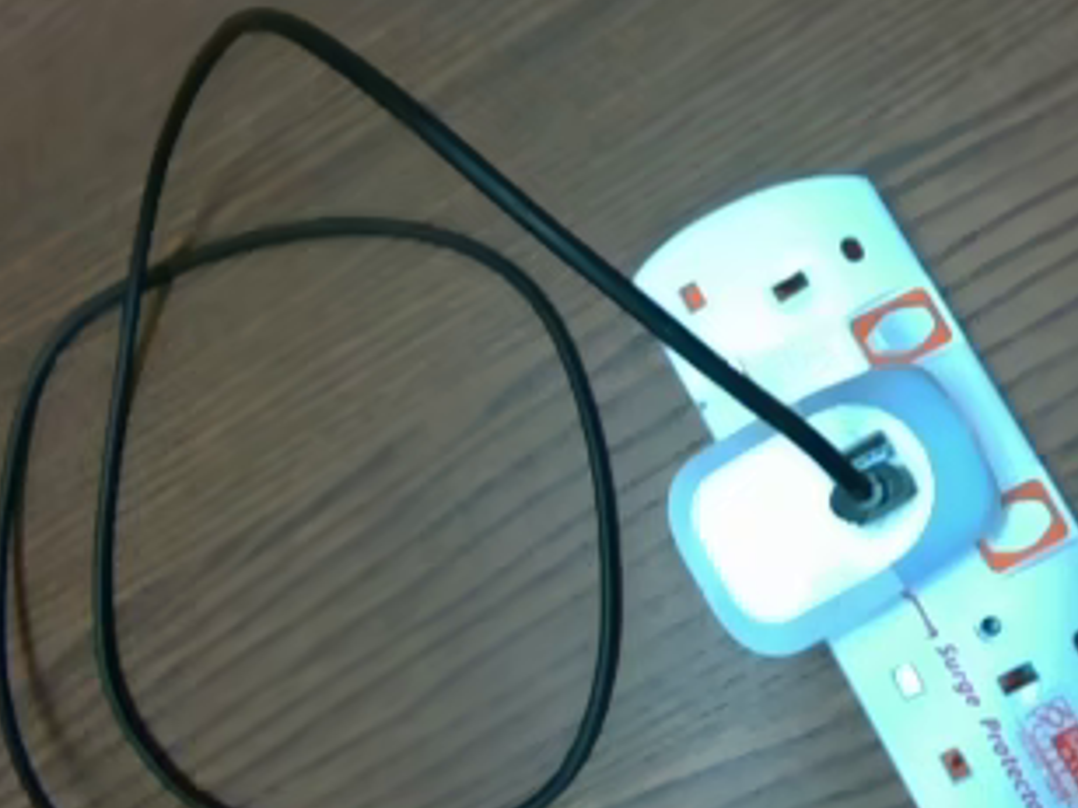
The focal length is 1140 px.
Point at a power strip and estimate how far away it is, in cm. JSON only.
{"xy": [1069, 781], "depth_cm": 26.0}
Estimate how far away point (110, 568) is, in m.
0.363
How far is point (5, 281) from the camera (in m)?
0.380
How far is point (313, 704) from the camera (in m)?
0.343
